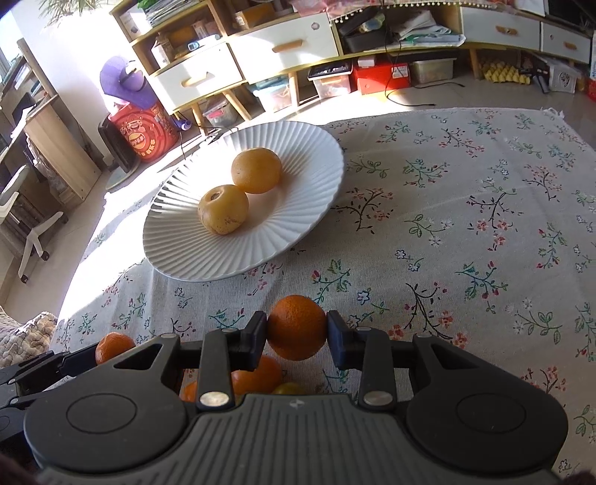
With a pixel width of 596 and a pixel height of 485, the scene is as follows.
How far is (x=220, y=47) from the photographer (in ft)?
2.63

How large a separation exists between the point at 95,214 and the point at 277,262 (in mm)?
1409

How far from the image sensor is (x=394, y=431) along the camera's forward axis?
42mm

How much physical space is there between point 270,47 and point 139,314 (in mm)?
1009

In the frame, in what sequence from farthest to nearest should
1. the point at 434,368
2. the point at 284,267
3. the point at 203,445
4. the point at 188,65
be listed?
the point at 188,65 > the point at 284,267 > the point at 434,368 > the point at 203,445

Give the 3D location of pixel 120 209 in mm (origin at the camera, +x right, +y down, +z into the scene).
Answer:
(-277, -70, 373)

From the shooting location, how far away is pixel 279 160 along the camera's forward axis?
0.25 meters

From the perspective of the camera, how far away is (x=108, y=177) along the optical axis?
4.577ft

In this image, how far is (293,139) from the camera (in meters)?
0.28

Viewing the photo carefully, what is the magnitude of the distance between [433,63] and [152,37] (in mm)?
1178

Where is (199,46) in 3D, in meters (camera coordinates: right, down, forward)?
(-0.376, -0.807, 0.812)

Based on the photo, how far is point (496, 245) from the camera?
17.5cm

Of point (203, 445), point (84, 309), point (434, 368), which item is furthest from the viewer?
point (84, 309)

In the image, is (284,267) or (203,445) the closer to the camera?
(203,445)

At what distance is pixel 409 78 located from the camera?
2.956 feet

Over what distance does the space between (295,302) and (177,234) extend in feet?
0.56

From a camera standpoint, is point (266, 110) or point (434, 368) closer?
point (434, 368)

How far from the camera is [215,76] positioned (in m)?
0.91

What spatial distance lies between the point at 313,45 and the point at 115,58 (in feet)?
2.95

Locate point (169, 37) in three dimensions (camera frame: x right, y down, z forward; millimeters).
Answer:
(-534, -915, 814)

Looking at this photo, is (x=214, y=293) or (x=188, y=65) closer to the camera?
(x=214, y=293)

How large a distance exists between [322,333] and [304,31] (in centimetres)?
105.6

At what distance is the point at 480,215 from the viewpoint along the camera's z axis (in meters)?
0.19
